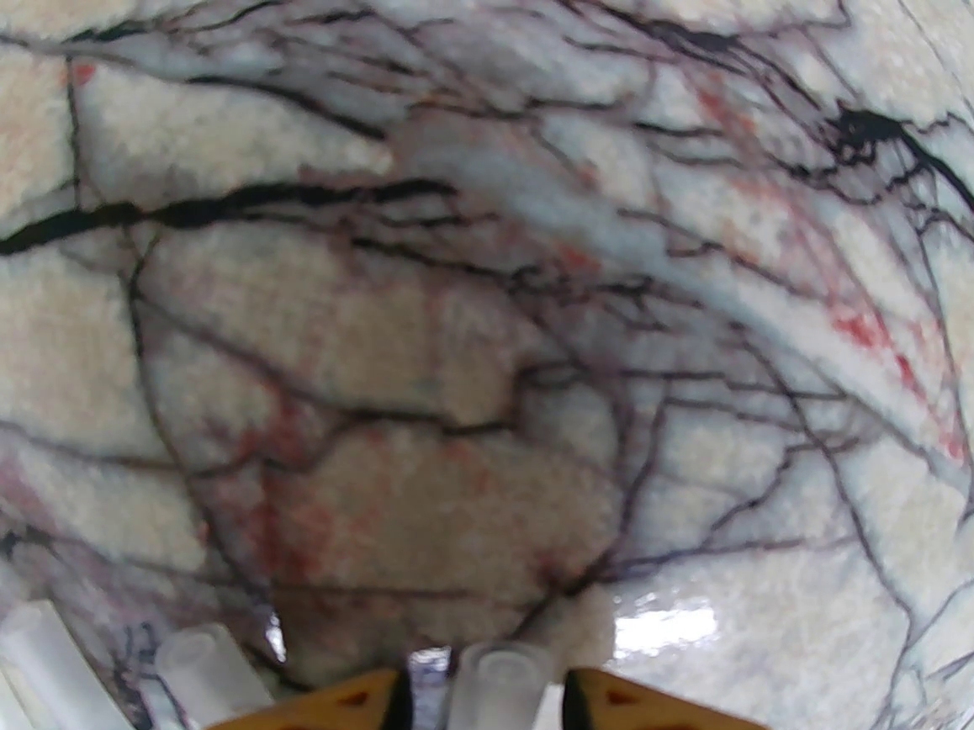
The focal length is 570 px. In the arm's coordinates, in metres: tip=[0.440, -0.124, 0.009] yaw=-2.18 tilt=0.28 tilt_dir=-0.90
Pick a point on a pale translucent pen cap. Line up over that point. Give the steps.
Pale translucent pen cap: at (491, 723)
Where the gripper would land: (459, 672)
Gap right in the image ~ 0.005 m
Gap up in the image ~ -0.009 m
Image right, in the arm's axes = (cos(yaw), sin(yaw)) = (cos(-2.18), sin(-2.18)) = (-0.572, -0.820)
Image up, in the arm's axes = (-sin(yaw), cos(yaw)) = (0.820, -0.572)
Move = gap right * image right + gap up * image up = 0.005 * (-0.572, -0.820) + (-0.009) * (0.820, -0.572) = (-0.010, 0.001) m
New position = tip + move = (0.440, -0.124) + (-0.010, 0.001) = (0.430, -0.123) m
Distance to move = sqrt((-0.010)**2 + 0.001**2) = 0.010 m
Lined up before moving (within 0.02 m)? 0.010 < 0.02, so yes
